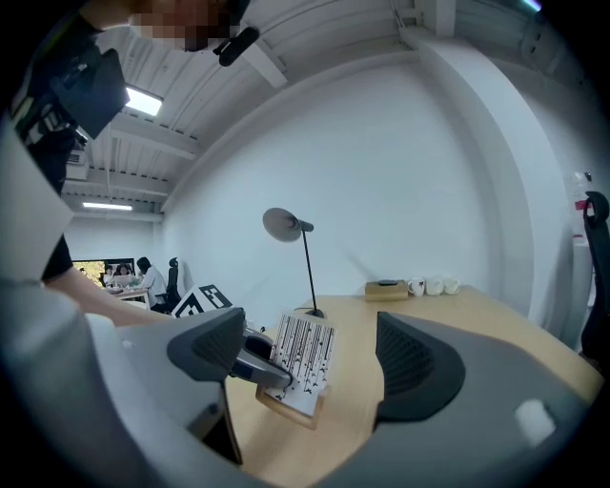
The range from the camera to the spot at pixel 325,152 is 37.3 inches.
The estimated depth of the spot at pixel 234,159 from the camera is 56.2 inches.
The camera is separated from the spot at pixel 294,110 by 41.7 inches.
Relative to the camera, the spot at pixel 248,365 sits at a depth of 5.6 inches.
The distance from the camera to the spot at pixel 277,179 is 44.9 inches.
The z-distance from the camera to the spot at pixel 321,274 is 38.6 inches.
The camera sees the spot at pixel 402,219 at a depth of 29.4 inches.
